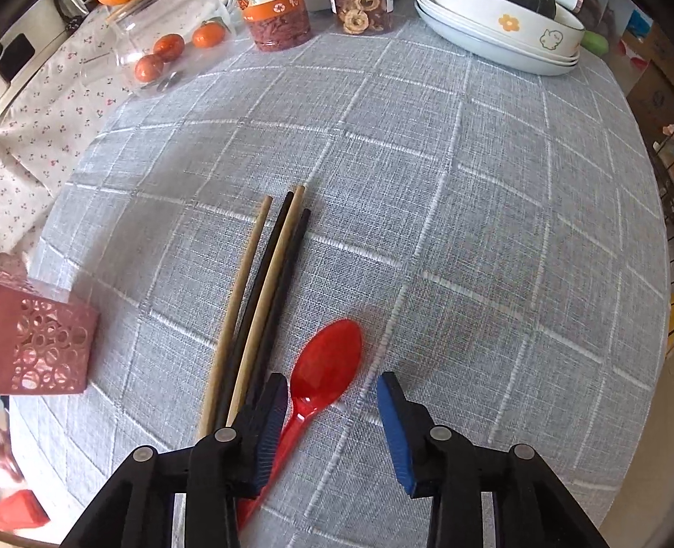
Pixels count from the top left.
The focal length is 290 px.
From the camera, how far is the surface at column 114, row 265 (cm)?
16.3 centimetres.
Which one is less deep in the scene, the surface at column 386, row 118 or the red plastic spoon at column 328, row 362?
The red plastic spoon at column 328, row 362.
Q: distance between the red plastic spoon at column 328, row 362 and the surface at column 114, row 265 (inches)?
6.7 inches.
